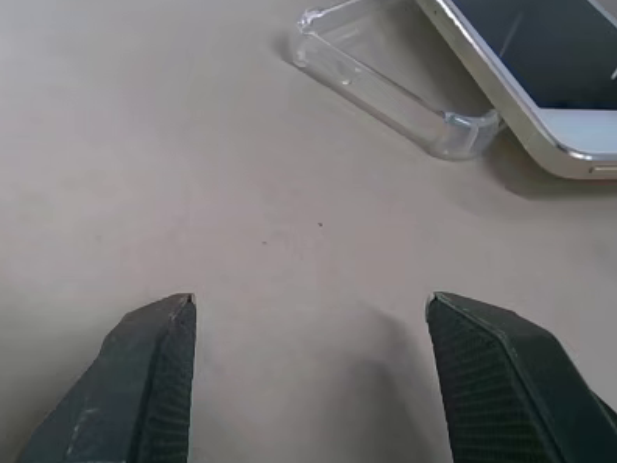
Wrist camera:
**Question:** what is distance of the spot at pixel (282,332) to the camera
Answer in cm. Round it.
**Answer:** about 11cm

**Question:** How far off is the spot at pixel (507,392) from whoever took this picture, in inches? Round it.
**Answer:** about 3in

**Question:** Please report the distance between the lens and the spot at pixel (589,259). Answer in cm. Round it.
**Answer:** about 15cm

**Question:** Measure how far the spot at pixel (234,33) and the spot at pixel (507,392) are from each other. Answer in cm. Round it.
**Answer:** about 14cm

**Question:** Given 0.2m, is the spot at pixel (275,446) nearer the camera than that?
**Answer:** yes

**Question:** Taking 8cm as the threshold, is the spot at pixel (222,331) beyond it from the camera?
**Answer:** yes

